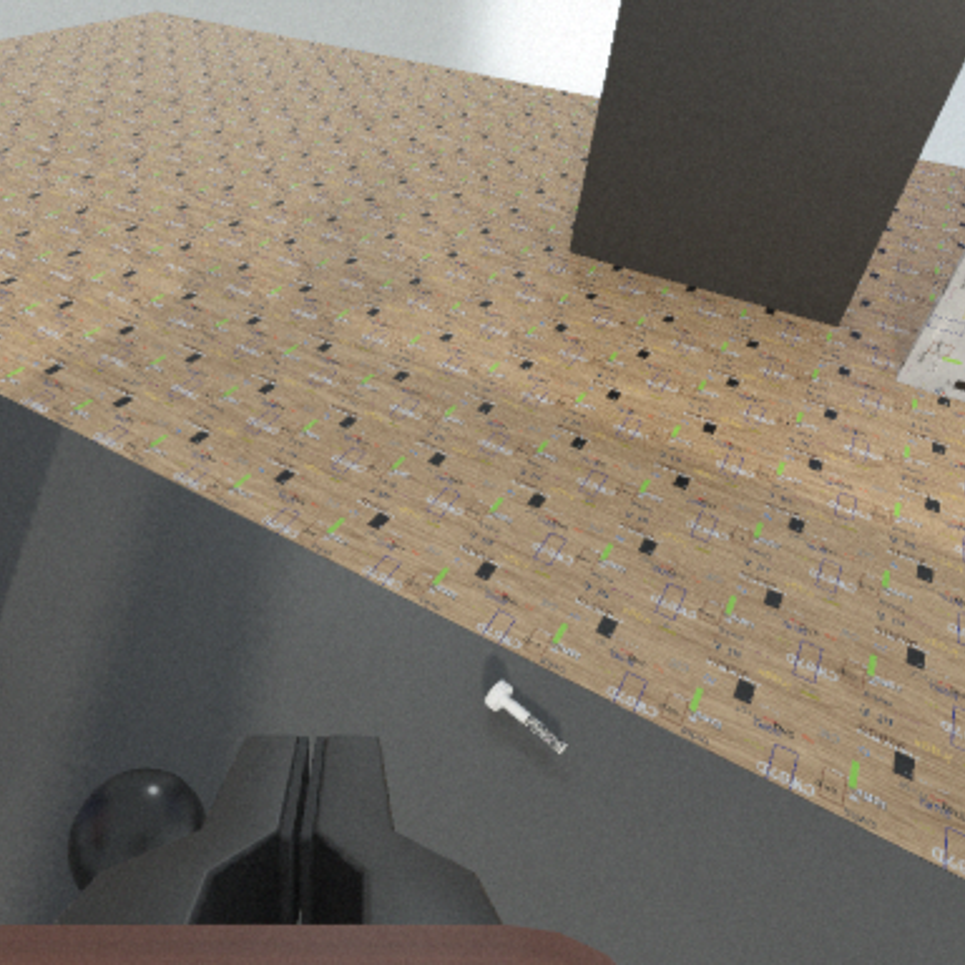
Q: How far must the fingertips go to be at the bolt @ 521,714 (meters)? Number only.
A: 0.186
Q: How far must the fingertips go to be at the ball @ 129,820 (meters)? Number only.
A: 0.126
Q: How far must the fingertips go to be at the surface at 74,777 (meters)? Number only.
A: 0.191
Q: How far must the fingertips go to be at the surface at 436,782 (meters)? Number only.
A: 0.169
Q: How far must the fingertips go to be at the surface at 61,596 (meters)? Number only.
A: 0.254
